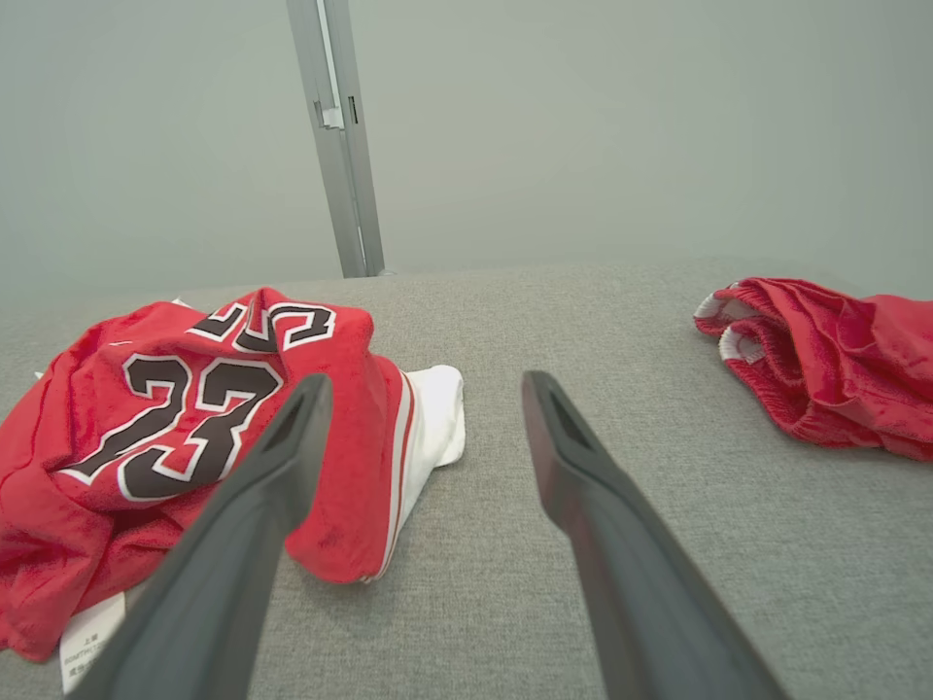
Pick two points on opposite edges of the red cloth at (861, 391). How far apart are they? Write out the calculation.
True span ≈ 7.1 cm
Edges: (854, 446), (875, 295)
Span in the image = √((875 − 854)² + (446 − 295)²) = 152 px
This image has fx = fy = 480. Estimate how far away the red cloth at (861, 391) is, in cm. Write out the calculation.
Depth = focal length × true span ÷ span in the image = 480 × 7.1 ÷ 152 = 22.4 cm
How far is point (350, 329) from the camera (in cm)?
18.9
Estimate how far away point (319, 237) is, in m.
0.769
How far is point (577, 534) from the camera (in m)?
0.077
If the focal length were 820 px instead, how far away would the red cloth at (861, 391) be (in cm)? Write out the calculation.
Depth = focal length × true span ÷ span in the image = 820 × 7.1 ÷ 152 = 38.3 cm
